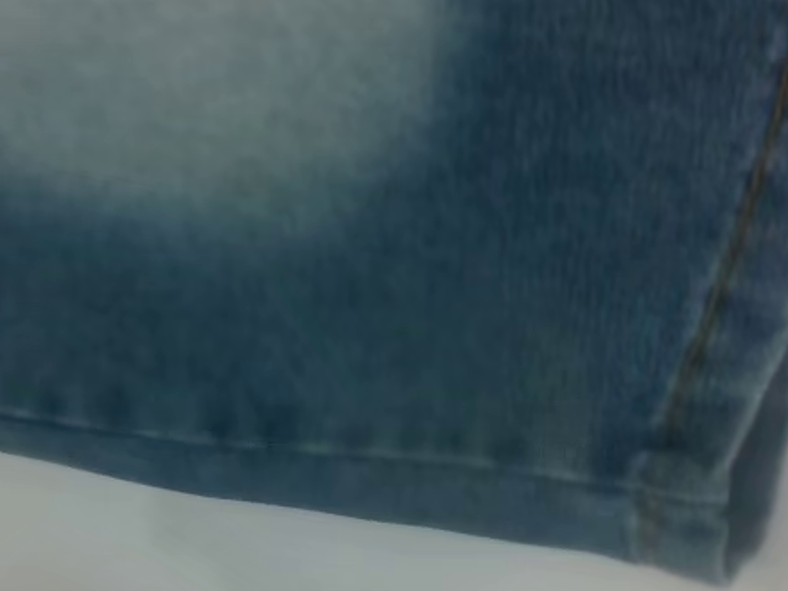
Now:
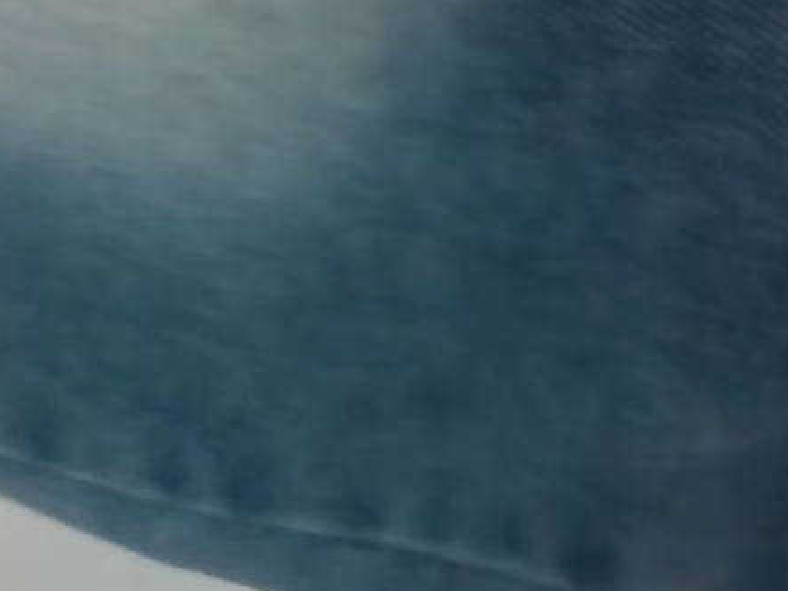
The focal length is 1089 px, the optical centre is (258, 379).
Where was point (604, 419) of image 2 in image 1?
[510, 355]
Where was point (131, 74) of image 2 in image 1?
[202, 155]
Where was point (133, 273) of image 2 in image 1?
[189, 289]
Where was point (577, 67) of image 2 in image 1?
[494, 147]
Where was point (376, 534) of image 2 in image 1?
[360, 453]
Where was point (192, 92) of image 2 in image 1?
[247, 166]
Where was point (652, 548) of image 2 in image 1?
[540, 432]
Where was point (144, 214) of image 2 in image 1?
[202, 247]
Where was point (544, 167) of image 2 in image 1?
[475, 205]
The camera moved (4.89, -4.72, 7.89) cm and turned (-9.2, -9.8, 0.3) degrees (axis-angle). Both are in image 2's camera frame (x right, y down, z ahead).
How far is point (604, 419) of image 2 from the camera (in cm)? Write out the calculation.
In image 1: (510, 355)
Lens distortion: small
With the camera's turn undone = (510, 355) rotated by (9.2, 9.8, -0.3) degrees = (723, 169)
Parallax in y = 169 - 419 = -250 px
Pixels from centre = 169 - 379 = -210 px
Depth = (focal length × move down - pixels from centre × move ahead) / parallax = (1089 × (-4.72) - (-210) × 7.89) / (-250) = (-5140.08 - (-1656.9)) / (-250) = -3483.18 / (-250) = 13.9 cm
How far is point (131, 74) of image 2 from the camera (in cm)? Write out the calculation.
In image 1: (202, 155)
Lens distortion: small
With the camera's turn undone = (202, 155) rotated by (9.2, 9.8, -0.3) degrees = (389, -38)
Parallax in x = 389 - 131 = 258 px
Pixels from centre = 389 - 258 = 131 px
Depth = (focal length × move right - pixels from centre × move ahead) / parallax = (1089 × 4.89 - 131 × 7.89) / 258 = (5325.21 - 1033.59) / 258 = 4291.62 / 258 = 16.6 cm
